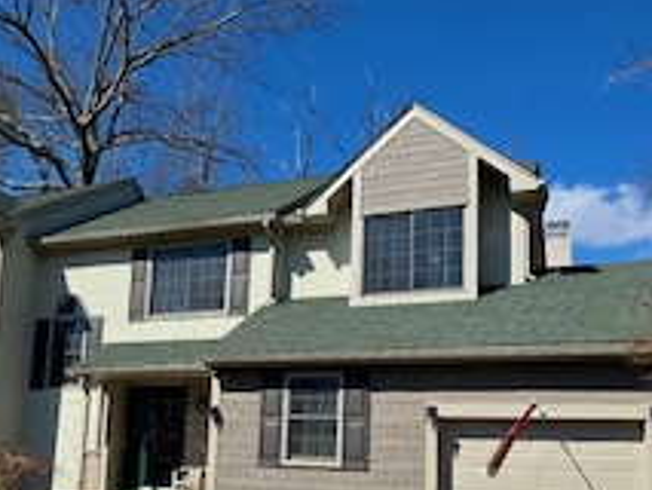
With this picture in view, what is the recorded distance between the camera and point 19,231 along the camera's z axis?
18.6 m

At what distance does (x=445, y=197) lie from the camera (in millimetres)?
15683

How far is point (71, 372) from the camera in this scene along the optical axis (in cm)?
1728

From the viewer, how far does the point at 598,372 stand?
12.7 m

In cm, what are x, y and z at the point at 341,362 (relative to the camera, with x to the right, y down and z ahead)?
(18, 186, 1388)

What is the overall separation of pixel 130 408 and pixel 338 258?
5.32m

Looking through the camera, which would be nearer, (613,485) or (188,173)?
(613,485)

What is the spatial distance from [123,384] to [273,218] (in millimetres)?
4586

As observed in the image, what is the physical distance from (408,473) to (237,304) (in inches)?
214

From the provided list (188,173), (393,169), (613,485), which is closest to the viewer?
(613,485)

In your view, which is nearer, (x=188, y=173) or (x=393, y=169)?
(x=393, y=169)

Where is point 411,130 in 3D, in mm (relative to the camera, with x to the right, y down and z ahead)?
(1465, -2072, 16179)

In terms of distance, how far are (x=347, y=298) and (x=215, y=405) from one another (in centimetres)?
330

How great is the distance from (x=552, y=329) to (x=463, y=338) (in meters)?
1.26

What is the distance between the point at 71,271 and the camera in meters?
18.9

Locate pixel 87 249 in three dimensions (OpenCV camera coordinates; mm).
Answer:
(-5357, 105, 18923)

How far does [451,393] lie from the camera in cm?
1340

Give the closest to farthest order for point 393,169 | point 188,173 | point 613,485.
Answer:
point 613,485 < point 393,169 < point 188,173

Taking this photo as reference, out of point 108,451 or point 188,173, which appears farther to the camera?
point 188,173

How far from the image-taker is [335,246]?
17201 mm

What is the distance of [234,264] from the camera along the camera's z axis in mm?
17474

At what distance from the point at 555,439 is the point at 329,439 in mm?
3360

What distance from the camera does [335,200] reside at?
17037mm
